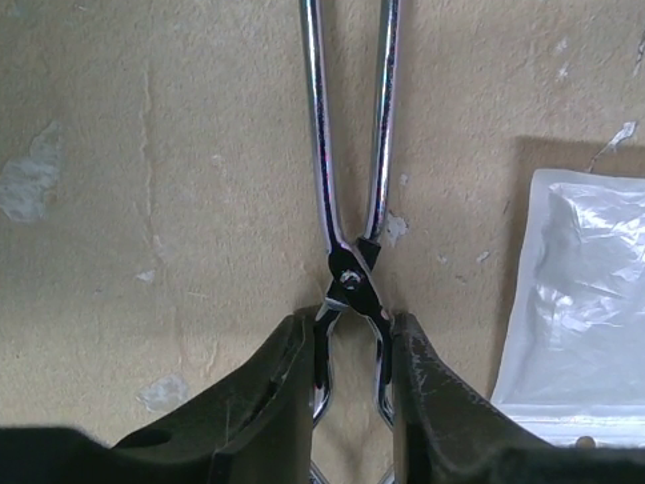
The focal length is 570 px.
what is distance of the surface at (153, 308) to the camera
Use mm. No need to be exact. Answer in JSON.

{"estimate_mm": 154}

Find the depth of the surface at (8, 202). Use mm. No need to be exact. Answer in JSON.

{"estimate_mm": 143}

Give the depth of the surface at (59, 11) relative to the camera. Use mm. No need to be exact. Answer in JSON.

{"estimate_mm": 119}

